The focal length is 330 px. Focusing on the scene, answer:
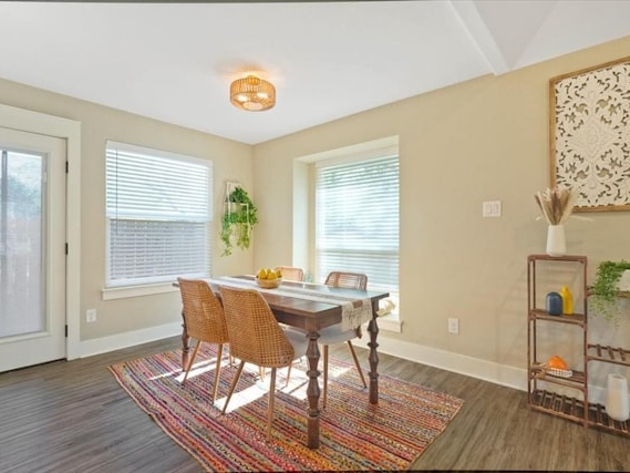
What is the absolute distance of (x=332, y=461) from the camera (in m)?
1.69

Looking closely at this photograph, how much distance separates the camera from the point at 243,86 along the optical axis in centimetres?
247

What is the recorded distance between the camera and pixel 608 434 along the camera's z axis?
6.33ft

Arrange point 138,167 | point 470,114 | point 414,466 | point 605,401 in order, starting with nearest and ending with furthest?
point 414,466 < point 605,401 < point 470,114 < point 138,167

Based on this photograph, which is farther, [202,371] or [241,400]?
[202,371]

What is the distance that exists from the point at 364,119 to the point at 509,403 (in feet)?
9.04

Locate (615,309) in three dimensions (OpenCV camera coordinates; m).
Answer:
(1.92, 0.47, 2.15)

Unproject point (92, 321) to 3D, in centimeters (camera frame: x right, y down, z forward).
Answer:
(-216, 83, 320)

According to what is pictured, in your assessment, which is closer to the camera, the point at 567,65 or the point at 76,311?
the point at 567,65

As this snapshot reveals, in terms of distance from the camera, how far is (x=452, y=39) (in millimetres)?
2209

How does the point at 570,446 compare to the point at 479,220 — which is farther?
the point at 479,220

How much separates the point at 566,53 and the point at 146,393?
380cm

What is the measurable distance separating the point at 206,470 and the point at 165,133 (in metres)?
3.34

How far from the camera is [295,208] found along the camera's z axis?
4193mm

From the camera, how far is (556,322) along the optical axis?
237cm

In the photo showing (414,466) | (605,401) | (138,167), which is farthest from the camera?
(138,167)

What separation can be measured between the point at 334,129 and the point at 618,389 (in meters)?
3.16

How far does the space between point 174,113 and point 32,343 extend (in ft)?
8.22

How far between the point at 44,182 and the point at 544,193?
4046 millimetres

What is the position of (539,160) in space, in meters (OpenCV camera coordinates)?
(1.63, -0.55, 2.42)

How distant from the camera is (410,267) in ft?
10.3

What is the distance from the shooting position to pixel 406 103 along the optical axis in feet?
10.3

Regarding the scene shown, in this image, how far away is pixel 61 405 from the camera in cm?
222
